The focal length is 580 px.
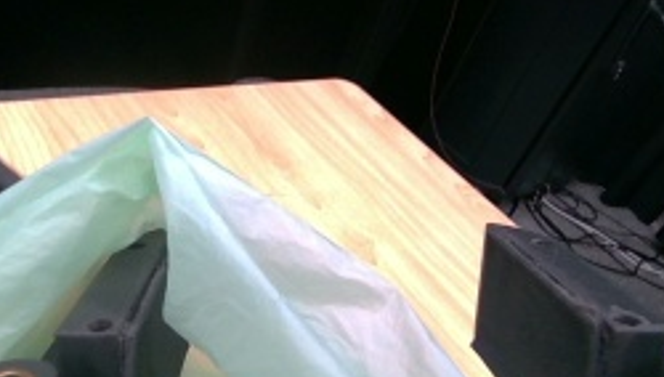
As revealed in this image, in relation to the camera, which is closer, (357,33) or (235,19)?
(235,19)

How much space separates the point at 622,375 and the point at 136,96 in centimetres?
49.7

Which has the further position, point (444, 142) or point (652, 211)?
point (652, 211)

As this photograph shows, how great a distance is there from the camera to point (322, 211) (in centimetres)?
47.1

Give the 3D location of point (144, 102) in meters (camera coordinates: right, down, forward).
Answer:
(-0.167, -0.077, 0.507)

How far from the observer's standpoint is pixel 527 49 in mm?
1501

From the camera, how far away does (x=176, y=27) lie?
4.241 ft

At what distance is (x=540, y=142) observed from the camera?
161.2 centimetres

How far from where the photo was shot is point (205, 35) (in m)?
1.349

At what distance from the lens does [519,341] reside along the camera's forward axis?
9.1 cm

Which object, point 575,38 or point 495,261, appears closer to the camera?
point 495,261

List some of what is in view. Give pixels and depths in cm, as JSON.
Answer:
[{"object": "thin pale-green plastic bag", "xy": [250, 303], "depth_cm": 8.4}]

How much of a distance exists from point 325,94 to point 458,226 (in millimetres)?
214

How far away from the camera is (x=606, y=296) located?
0.080 m

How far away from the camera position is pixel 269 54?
148.0 cm

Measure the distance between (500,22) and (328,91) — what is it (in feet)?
3.240

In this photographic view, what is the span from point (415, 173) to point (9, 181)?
42.9cm

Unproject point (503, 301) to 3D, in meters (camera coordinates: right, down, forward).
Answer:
(0.028, 0.018, 0.096)
